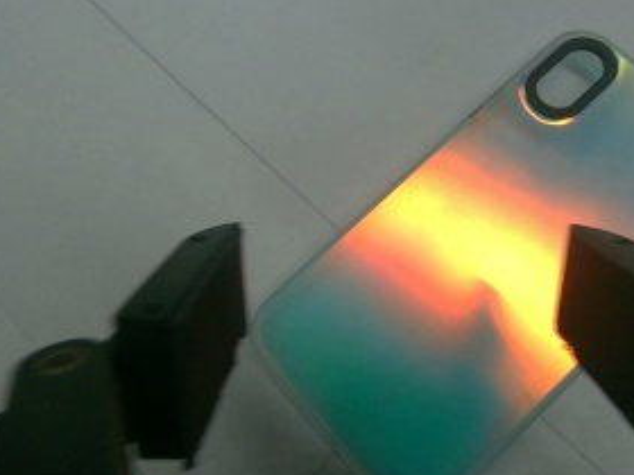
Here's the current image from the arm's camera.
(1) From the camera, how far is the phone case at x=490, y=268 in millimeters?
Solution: The depth is 147 mm.
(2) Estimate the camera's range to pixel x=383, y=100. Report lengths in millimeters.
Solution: Somewhere near 163 mm.
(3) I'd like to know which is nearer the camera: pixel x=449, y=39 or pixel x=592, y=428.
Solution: Pixel x=592, y=428.
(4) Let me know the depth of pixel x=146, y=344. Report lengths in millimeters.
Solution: Looks like 67 mm.
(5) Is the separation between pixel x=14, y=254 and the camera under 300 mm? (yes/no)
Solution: yes
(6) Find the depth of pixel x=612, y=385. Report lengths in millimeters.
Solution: The camera is 81 mm from pixel x=612, y=385.
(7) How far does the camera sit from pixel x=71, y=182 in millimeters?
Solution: Its depth is about 173 mm.
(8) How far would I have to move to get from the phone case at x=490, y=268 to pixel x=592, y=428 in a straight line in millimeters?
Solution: Close to 53 mm.
